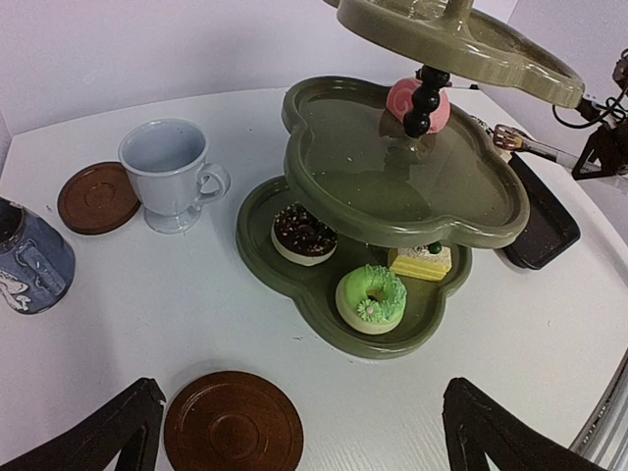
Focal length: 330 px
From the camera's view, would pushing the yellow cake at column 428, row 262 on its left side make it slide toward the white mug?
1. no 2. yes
1. no
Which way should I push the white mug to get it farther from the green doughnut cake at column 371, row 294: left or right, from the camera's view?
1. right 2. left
2. left
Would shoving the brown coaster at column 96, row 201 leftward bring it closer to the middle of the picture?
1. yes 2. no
2. no
